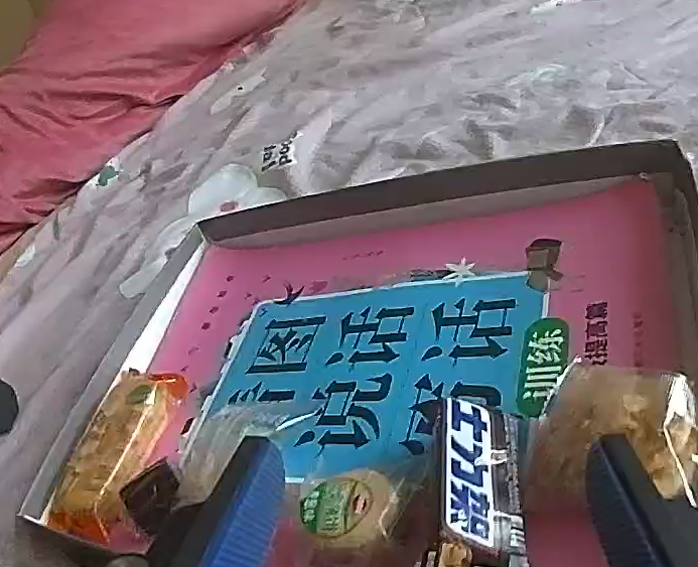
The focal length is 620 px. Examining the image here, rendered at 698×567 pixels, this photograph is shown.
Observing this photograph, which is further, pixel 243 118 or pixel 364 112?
pixel 243 118

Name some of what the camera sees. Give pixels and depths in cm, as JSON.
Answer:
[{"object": "chocolate bar", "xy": [477, 489], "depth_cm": 18.4}, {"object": "pink duvet", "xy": [95, 67], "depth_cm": 73.3}, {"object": "green-label biscuit", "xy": [351, 504], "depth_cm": 19.6}]

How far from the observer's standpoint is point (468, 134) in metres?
0.431

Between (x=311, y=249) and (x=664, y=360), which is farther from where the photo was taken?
(x=311, y=249)

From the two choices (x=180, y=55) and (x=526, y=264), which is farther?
(x=180, y=55)

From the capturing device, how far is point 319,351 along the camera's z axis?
304 mm

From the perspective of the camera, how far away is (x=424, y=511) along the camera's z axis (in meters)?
0.185

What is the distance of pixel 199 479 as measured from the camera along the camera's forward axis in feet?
0.754

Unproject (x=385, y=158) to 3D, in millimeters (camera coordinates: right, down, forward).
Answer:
(25, -90, 442)

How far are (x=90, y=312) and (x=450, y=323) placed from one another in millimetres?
281

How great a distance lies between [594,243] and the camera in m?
0.274

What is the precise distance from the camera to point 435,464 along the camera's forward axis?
196 mm

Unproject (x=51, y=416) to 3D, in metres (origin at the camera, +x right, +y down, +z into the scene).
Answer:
(-0.189, 0.081, 0.351)

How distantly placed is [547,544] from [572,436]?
3.7 cm

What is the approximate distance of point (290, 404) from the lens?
285mm

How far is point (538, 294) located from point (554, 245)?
0.107 ft

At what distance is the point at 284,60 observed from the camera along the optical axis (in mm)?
741

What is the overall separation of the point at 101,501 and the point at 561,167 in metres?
0.277
